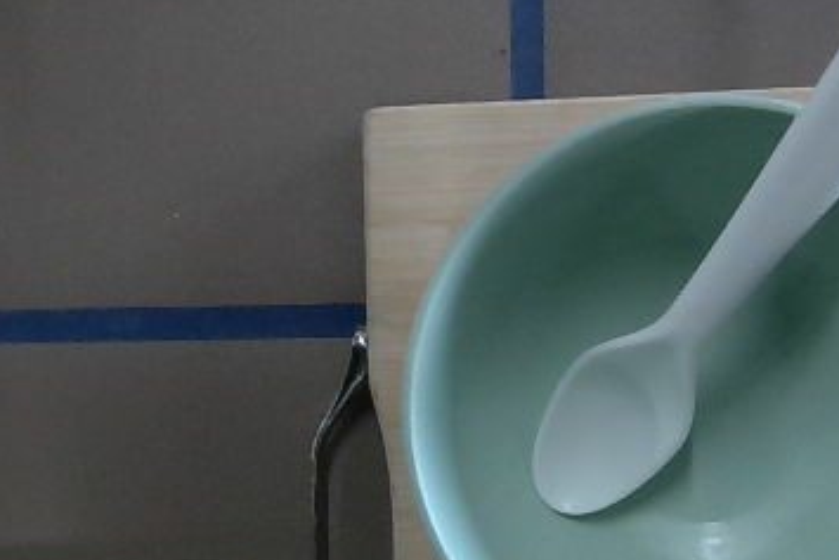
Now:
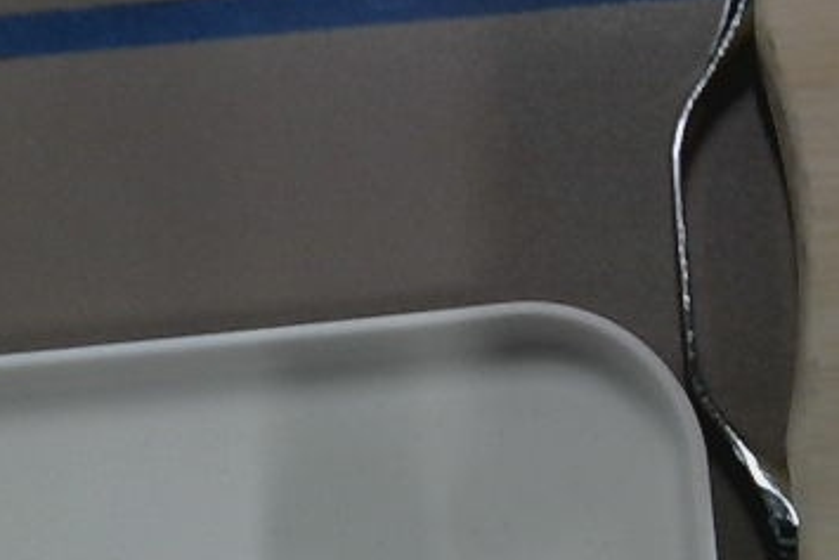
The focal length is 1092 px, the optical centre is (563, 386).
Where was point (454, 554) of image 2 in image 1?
out of view
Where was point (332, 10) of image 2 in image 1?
[81, 329]
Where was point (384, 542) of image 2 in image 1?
out of view
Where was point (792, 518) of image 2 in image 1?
out of view
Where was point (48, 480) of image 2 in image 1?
out of view
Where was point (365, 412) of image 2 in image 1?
out of view
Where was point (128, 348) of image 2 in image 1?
out of view
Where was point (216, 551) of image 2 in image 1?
out of view
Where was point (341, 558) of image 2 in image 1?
out of view
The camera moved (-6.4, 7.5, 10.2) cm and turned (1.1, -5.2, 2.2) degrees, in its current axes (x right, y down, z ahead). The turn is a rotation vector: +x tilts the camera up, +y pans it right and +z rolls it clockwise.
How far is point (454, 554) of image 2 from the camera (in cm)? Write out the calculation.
In image 1: out of view, so can't triangulate
Estimated depth ≈ 22.5 cm
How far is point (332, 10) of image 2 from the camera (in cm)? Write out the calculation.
In image 1: (81, 329)
Lens distortion: small
Without the rotation = (81, 329) rotated by (-1.1, 5.2, -2.2) degrees = (194, 368)
Shift in y = 368 − 10 = 358 px
Pixels from centre = 368 − 386 = -18 px
Depth = (focal length × move down − pixels from centre × move ahead) ÷ shift = (1092 × 7.5 − (-18) × 10.2) ÷ 358 = (8190 − (-183.6)) ÷ 358 = 8373.6 ÷ 358 = 23.4 cm
